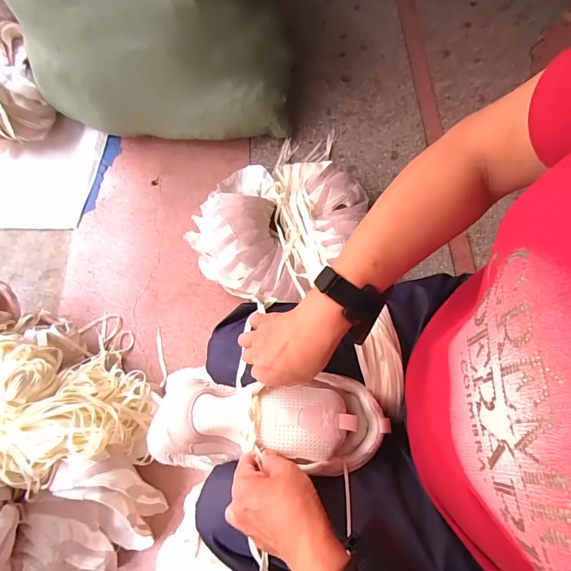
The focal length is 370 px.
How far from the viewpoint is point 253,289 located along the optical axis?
85.1 centimetres

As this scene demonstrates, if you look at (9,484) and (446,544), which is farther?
(9,484)

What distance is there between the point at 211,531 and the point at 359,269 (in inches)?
12.69

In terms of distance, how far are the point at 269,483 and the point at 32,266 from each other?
1.040 metres

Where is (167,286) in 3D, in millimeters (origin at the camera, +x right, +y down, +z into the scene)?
(-308, 3, 977)

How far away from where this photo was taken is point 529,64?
1176 millimetres

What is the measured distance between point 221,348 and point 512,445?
356mm

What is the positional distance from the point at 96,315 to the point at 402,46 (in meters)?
1.329

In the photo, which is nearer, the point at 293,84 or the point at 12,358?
the point at 12,358

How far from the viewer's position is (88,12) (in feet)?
2.774

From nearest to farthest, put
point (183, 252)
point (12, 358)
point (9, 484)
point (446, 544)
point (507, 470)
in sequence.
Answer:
point (507, 470), point (446, 544), point (9, 484), point (12, 358), point (183, 252)

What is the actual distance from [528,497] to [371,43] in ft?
4.960

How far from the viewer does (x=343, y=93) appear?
3.909 feet

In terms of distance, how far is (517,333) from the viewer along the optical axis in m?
0.173

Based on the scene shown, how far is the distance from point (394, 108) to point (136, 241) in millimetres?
902

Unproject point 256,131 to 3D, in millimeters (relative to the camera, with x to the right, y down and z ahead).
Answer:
(-81, -442, 1063)

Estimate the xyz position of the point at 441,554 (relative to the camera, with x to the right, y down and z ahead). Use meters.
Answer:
(0.149, 0.257, 0.344)

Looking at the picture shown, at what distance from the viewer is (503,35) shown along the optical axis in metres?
1.285

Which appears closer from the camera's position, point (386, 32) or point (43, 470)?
point (43, 470)

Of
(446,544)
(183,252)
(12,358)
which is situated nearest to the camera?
(446,544)

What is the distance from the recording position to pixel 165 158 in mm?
1139

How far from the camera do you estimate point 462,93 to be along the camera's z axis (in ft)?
3.735

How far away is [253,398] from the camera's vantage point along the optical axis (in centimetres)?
41.0
